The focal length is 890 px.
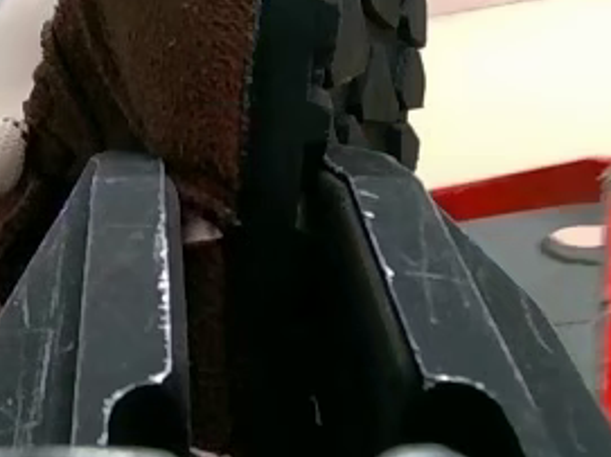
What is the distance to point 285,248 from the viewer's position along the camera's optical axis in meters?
0.091

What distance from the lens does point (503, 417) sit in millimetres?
67

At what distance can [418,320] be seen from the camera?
7.1cm

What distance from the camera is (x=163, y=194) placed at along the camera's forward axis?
8.3 cm

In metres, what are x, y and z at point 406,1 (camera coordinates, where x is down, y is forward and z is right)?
(-0.035, 0.136, 0.015)

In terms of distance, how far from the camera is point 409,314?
0.071m

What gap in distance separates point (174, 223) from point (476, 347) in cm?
2.7

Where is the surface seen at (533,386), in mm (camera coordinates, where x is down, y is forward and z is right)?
(11, 69, 16)

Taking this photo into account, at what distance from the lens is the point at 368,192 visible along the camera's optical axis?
8.7 centimetres

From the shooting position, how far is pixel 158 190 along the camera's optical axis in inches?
3.28

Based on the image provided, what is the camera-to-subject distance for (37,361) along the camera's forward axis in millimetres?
65

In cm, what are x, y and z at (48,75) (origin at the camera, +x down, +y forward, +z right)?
(-2.1, 11.8, -3.5)

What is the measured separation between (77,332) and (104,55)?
0.045 m

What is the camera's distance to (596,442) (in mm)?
69

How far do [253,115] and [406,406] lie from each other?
36 mm
